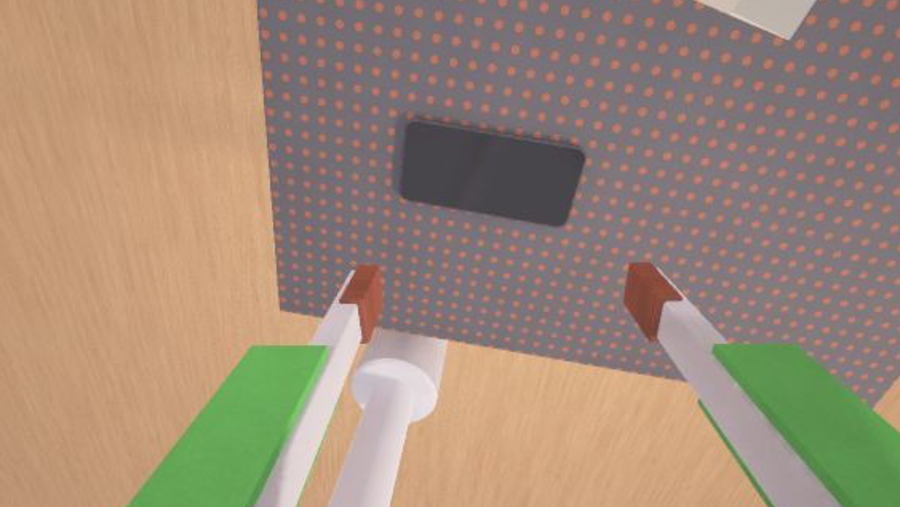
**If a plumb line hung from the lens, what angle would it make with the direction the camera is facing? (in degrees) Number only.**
29

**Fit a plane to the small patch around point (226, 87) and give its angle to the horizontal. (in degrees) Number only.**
0

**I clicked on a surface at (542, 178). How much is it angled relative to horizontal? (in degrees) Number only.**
0

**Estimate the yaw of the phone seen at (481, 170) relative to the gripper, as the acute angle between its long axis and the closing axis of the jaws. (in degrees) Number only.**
10

